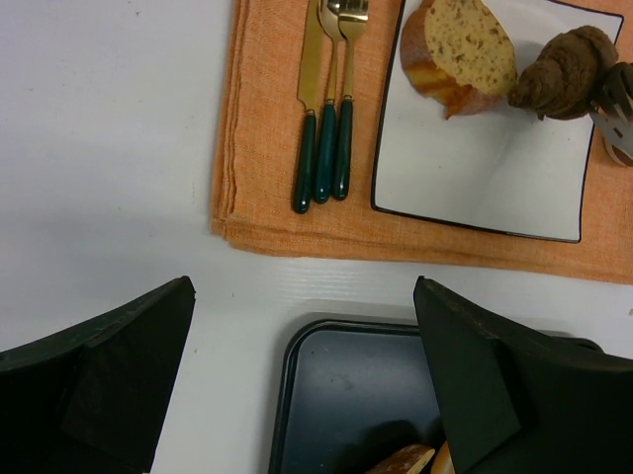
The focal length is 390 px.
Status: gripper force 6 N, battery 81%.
1. Distance from camera: which is greater, the spot at column 369, row 210 or the spot at column 501, row 296?
the spot at column 501, row 296
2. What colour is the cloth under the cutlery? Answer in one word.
Orange
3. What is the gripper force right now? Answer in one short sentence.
The gripper force is 6 N.
4. The dark brown bread roll near column 564, row 74 and the black tray near column 346, row 395: which is further from the camera?
the black tray
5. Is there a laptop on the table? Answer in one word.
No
6. depth from camera for the pale bread slice near column 465, row 44
In inches, please. Roughly is fine. Write numbers in words.
twelve inches
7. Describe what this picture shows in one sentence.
A robot's gripper is over a white table with a dark tray, and beyond it are an orange cloth, a knife, a spoon and a fork, and a white plate with bread on it.
